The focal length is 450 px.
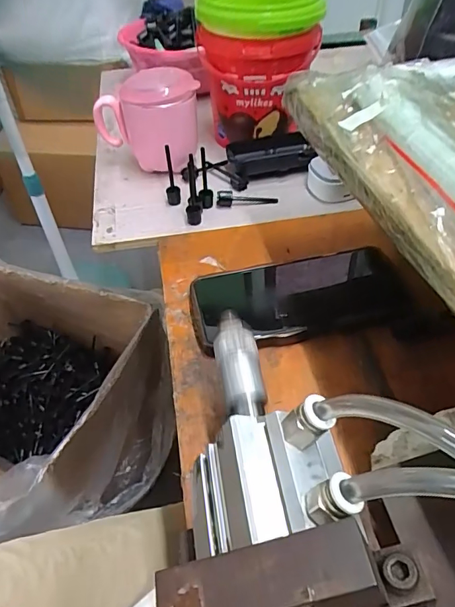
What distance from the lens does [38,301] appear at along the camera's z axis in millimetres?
900

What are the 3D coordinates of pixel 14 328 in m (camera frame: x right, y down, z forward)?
(-0.491, 0.059, 1.025)

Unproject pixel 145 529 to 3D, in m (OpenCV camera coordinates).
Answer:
(-0.078, 0.217, 0.425)

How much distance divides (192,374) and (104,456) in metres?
0.396

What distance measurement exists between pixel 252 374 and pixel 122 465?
608mm

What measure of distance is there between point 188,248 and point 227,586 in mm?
310

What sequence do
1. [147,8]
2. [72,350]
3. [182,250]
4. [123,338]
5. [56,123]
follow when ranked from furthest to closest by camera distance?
[56,123], [72,350], [123,338], [147,8], [182,250]

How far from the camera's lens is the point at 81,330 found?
939mm

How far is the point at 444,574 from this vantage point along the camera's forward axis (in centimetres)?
18.1

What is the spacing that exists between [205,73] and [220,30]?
0.554ft

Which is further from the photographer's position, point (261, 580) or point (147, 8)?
point (147, 8)

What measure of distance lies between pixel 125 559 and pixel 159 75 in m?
0.467

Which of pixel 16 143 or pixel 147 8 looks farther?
pixel 16 143

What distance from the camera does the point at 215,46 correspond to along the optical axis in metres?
0.472

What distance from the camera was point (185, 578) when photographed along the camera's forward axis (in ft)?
0.479

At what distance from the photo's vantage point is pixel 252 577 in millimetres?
140

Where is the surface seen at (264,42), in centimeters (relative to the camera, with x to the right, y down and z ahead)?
(3.7, -25.7, 44.1)

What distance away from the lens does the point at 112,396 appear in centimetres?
62.2

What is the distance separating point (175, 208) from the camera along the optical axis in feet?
1.538

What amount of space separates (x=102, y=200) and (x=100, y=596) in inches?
14.85

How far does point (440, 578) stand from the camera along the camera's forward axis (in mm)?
180

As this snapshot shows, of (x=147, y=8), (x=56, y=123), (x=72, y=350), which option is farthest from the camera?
(x=56, y=123)
